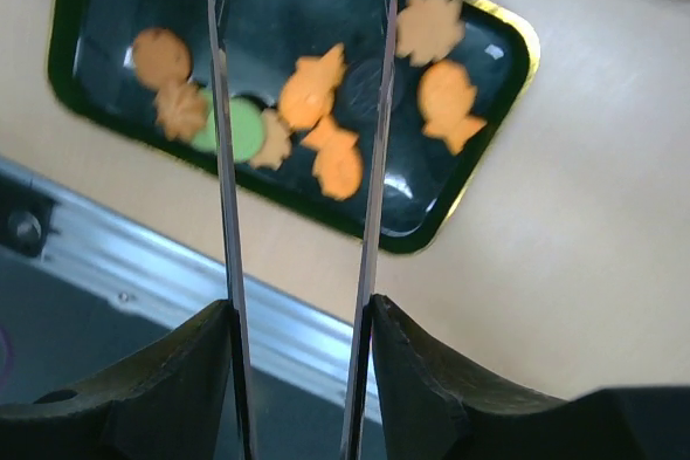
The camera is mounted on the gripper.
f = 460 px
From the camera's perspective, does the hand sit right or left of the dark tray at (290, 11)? right
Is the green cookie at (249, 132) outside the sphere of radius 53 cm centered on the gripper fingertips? no
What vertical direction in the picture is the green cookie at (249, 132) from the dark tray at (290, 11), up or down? down
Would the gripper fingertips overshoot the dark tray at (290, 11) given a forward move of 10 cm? no
